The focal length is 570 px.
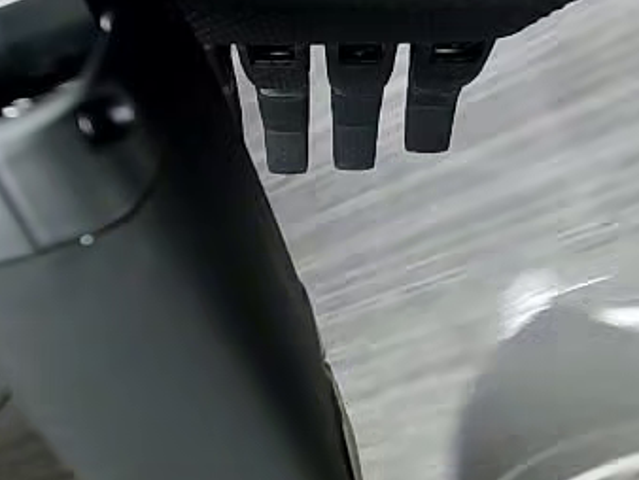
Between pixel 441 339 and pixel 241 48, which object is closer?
pixel 241 48

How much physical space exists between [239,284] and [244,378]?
0.038 ft

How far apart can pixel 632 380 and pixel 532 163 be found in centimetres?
41.4

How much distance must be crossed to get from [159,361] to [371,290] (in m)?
0.596

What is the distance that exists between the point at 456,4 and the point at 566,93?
21.54 inches

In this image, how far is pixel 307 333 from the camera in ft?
0.253

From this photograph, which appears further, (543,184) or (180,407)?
(543,184)

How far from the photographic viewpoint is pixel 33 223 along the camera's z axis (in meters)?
0.052

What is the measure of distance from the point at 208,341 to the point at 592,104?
572 millimetres

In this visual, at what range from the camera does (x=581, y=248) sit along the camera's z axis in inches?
21.70

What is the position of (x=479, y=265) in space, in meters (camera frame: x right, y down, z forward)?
(0.166, 0.026, 0.595)

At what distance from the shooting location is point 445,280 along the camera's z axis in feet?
2.010

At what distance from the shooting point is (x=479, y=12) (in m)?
0.070

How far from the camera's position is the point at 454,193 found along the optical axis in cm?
60.3

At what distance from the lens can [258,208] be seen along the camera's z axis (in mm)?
67

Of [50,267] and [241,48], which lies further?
[241,48]

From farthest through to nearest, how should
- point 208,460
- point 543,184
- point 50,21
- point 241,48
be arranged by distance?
1. point 543,184
2. point 241,48
3. point 208,460
4. point 50,21

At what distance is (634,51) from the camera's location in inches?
20.73

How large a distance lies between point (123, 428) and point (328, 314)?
2.016 feet

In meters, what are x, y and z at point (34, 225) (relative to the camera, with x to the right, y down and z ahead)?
(-0.026, -0.001, 0.052)

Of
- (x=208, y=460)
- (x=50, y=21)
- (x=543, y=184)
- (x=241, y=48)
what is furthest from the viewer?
(x=543, y=184)

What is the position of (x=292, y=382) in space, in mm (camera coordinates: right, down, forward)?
(-4, 18, 73)

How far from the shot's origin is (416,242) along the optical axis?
624 millimetres
